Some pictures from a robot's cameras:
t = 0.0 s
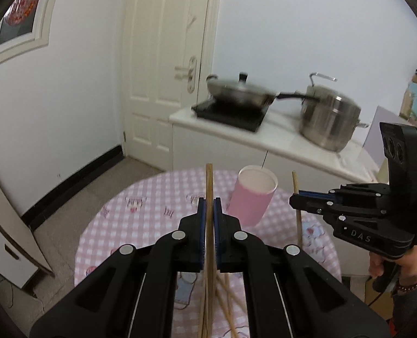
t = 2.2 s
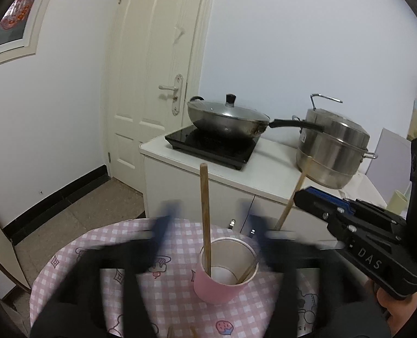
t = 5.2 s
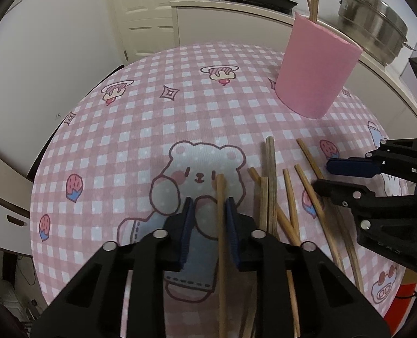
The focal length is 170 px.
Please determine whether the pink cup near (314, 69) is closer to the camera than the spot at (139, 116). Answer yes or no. yes
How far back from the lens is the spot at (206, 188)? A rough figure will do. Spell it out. fourteen centimetres
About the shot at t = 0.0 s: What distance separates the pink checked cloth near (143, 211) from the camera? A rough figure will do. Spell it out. thirty-six centimetres
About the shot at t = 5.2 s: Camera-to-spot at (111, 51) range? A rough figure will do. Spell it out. one hundred six centimetres
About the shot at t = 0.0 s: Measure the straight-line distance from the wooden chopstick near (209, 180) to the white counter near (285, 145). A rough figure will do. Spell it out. fifty-one centimetres
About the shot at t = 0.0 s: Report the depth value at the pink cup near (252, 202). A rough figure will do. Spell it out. thirty centimetres
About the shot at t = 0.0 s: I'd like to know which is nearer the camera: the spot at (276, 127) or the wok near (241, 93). the wok near (241, 93)
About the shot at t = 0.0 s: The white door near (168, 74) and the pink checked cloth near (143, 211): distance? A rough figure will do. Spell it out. one hundred five centimetres
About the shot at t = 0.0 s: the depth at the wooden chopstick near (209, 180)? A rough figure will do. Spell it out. fourteen centimetres
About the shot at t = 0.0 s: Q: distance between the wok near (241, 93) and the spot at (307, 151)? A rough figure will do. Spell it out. thirty-three centimetres
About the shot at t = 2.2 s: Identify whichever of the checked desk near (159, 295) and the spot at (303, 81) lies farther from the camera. the spot at (303, 81)
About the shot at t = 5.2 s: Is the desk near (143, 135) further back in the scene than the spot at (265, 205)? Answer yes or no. yes
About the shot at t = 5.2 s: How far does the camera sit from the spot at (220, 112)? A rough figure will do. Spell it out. seventeen centimetres
